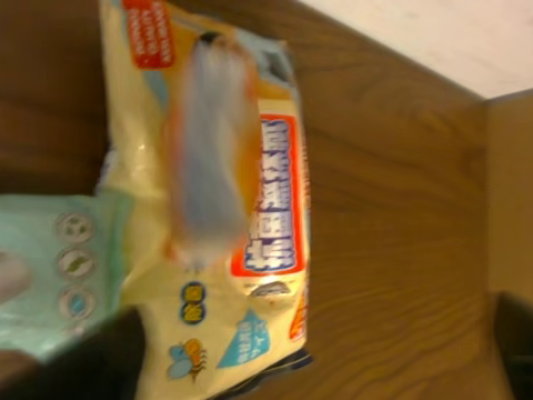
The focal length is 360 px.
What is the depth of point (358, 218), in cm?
31.3
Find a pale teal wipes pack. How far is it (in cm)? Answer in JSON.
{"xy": [40, 243], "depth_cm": 16.1}
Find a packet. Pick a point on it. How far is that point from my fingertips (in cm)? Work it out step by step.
Where the fingertips would meet: pixel (309, 330), depth ~ 9.5 cm
Packet: pixel (220, 298), depth ~ 16.0 cm
Ahead = object depth - fingertip depth = 16.0 - 9.5 = 6.5 cm
Right of the fingertips ~ -4.0 cm
Down from the fingertips ~ 1.0 cm
Total distance = sqrt(ahead**2 + right**2 + down**2) = sqrt(6.5**2 + (-4.0)**2 + 1.0**2) = 7.7 cm
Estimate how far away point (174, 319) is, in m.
0.151
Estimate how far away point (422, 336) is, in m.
0.371
